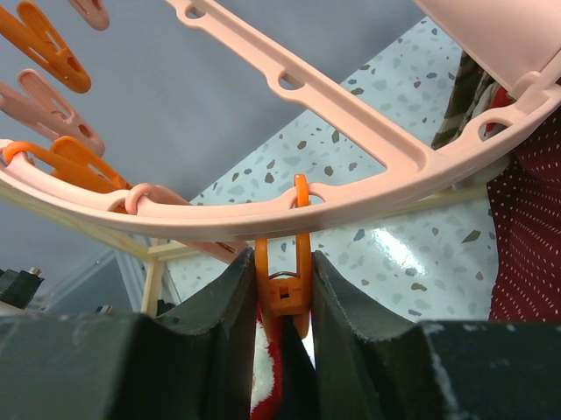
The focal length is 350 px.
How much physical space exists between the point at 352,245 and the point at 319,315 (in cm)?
41.6

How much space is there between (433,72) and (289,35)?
244 millimetres

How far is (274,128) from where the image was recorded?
641 mm

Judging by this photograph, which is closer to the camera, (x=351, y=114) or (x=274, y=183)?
(x=351, y=114)

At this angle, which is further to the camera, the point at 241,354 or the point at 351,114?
the point at 351,114

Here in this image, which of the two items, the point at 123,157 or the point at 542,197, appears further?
the point at 123,157

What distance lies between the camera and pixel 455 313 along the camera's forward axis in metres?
0.431

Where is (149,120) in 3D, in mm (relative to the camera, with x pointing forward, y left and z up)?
(541, 218, 150)

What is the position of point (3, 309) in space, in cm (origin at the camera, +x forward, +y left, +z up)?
(11.8, 9.8, -3.3)

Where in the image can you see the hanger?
[421, 179]

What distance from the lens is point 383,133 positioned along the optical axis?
114 millimetres

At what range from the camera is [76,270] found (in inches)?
26.89

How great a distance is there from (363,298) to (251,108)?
0.566m

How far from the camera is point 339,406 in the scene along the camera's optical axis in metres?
0.074

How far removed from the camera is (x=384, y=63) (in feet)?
1.994

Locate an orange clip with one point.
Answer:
(282, 297)

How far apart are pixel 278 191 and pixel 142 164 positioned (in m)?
0.241

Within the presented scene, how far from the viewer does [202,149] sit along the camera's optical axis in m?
0.629

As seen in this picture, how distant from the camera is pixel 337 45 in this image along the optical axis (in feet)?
1.955
